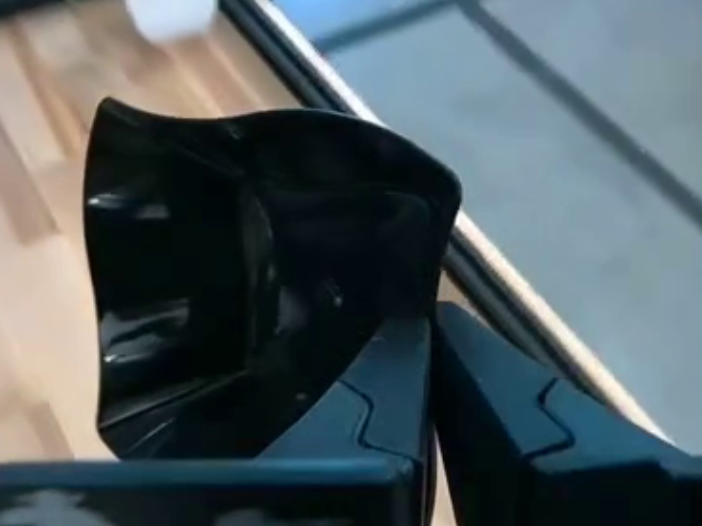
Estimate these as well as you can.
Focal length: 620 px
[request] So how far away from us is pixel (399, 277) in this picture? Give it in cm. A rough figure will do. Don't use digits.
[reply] Thirteen centimetres
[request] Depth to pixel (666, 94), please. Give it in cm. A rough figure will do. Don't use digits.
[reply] One hundred seventy-seven centimetres
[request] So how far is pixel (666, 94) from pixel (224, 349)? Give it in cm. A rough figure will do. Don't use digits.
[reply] One hundred ninety-six centimetres
